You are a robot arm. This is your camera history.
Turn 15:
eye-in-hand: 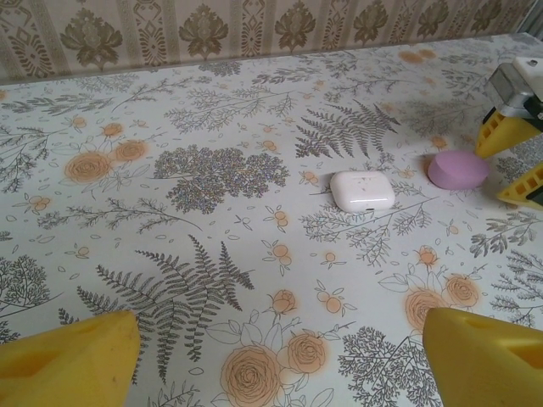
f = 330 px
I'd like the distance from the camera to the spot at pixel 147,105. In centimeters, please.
37.9 cm
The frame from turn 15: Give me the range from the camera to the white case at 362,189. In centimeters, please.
30.8 cm
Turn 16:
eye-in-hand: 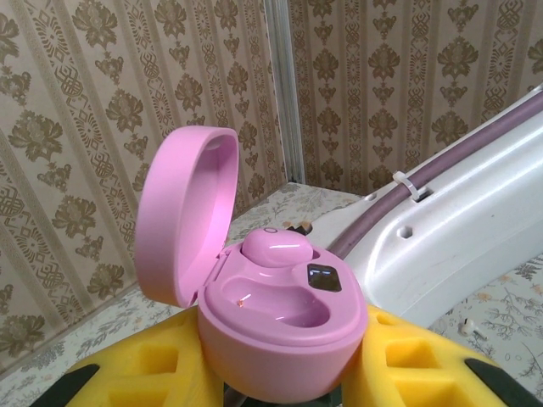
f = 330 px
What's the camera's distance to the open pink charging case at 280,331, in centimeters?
6.2 cm
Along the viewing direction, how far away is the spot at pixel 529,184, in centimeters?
13.0 cm
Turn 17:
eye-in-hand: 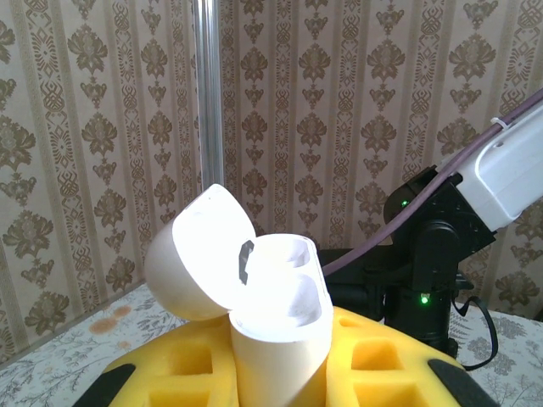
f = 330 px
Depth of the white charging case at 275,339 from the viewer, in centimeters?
5.9 cm
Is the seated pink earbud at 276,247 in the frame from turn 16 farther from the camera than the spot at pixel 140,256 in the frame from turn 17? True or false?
False
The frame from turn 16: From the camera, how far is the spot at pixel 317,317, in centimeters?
7.4 cm
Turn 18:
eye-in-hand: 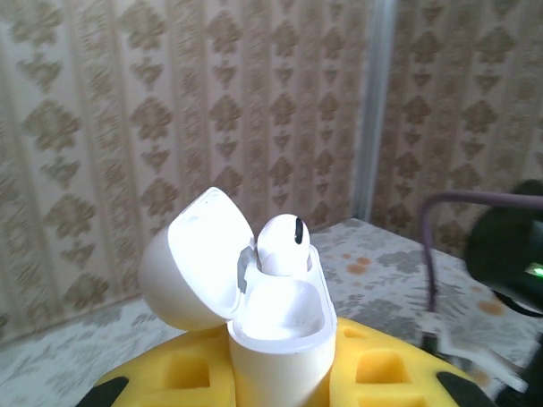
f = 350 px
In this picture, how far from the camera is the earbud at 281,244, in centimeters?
8.8 cm
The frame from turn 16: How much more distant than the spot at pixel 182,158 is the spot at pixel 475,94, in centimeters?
55.5 cm
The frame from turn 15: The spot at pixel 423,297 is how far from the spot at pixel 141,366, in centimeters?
21.8 cm
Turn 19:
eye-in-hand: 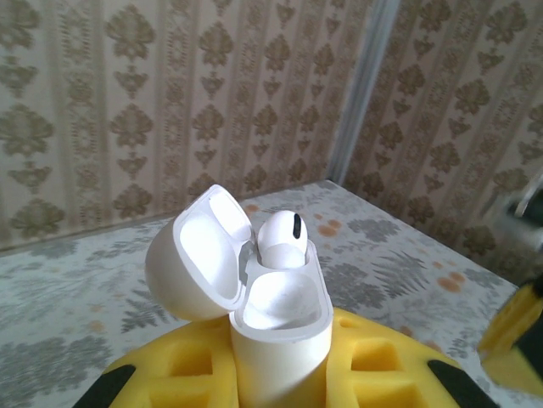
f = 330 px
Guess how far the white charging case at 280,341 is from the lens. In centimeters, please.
5.8 cm
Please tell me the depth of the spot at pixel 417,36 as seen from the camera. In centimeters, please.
73.2 cm
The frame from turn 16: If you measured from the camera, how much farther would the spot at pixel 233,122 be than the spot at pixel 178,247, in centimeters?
70.8 cm
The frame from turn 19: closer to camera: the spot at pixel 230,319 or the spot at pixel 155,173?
The spot at pixel 230,319
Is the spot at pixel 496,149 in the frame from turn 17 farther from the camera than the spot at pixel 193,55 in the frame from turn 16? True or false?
False
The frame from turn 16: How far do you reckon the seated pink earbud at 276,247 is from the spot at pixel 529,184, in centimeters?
10.9 cm
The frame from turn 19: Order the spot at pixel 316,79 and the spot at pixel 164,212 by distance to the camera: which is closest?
The spot at pixel 164,212
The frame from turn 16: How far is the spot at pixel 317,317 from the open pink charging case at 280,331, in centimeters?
1.5 cm
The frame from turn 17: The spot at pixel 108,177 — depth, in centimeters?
59.9 cm
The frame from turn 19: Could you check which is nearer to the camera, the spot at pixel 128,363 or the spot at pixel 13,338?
The spot at pixel 128,363
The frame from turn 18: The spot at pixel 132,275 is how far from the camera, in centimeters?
62.3 cm
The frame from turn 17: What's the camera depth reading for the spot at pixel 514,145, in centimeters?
23.2 cm
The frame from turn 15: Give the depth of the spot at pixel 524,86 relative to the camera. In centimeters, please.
25.0 cm
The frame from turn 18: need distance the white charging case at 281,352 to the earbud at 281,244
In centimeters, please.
3.4 cm
